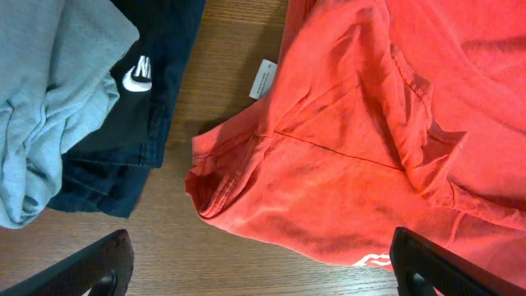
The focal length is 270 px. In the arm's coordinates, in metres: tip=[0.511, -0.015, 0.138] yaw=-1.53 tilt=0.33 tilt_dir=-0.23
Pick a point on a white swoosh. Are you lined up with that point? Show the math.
White swoosh: pixel (136, 86)
Where the gripper would land: (248, 172)
Offset right in the image: about -0.076 m
Offset up in the image: about 0.061 m
Image right, in the arm's axes = (cos(yaw), sin(yaw)) = (cos(-1.53), sin(-1.53)) = (0.041, -0.999)
Image up, in the arm's axes = (-sin(yaw), cos(yaw)) = (0.999, 0.041)
Move = offset right * image right + offset up * image up = -0.076 * (0.041, -0.999) + 0.061 * (0.999, 0.041) = (0.058, 0.078) m
Target = tip + move = (0.511, -0.015) + (0.058, 0.078) = (0.569, 0.063) m
Distance to move = sqrt(0.058^2 + 0.078^2) = 0.097 m
Lined up (within 0.02 m)? 0.097 >= 0.02, so no
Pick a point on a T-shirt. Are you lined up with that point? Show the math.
T-shirt: pixel (376, 146)
Where the gripper would land: (248, 172)
Offset right in the image: about 0.112 m
Offset up in the image: about 0.017 m
Image right, in the arm's axes = (cos(yaw), sin(yaw)) = (cos(-1.53), sin(-1.53)) = (0.041, -0.999)
Image up, in the arm's axes = (-sin(yaw), cos(yaw)) = (0.999, 0.041)
Move = offset right * image right + offset up * image up = 0.112 * (0.041, -0.999) + 0.017 * (0.999, 0.041) = (0.022, -0.111) m
Target = tip + move = (0.511, -0.015) + (0.022, -0.111) = (0.533, -0.126) m
Distance to move = sqrt(0.022^2 + (-0.111)^2) = 0.113 m
Lined up (within 0.02 m)? 0.113 >= 0.02, so no
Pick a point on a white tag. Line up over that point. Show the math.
White tag: pixel (264, 80)
Where the gripper would land: (248, 172)
Offset right in the image: about 0.014 m
Offset up in the image: about 0.071 m
Image right, in the arm's axes = (cos(yaw), sin(yaw)) = (cos(-1.53), sin(-1.53)) = (0.041, -0.999)
Image up, in the arm's axes = (-sin(yaw), cos(yaw)) = (0.999, 0.041)
Move = offset right * image right + offset up * image up = 0.014 * (0.041, -0.999) + 0.071 * (0.999, 0.041) = (0.072, -0.011) m
Target = tip + move = (0.511, -0.015) + (0.072, -0.011) = (0.583, -0.026) m
Distance to move = sqrt(0.072^2 + (-0.011)^2) = 0.073 m
Lined up before the move (within 0.02 m)? 0.073 >= 0.02, so no
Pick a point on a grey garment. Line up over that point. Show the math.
Grey garment: pixel (66, 37)
Where the gripper would land: (248, 172)
Offset right in the image: about -0.094 m
Offset up in the image: about 0.082 m
Image right, in the arm's axes = (cos(yaw), sin(yaw)) = (cos(-1.53), sin(-1.53)) = (0.041, -0.999)
Image up, in the arm's axes = (-sin(yaw), cos(yaw)) = (0.999, 0.041)
Move = offset right * image right + offset up * image up = -0.094 * (0.041, -0.999) + 0.082 * (0.999, 0.041) = (0.078, 0.097) m
Target = tip + move = (0.511, -0.015) + (0.078, 0.097) = (0.589, 0.082) m
Distance to move = sqrt(0.078^2 + 0.097^2) = 0.124 m
Lined up before the move (within 0.02 m)? 0.124 >= 0.02, so no
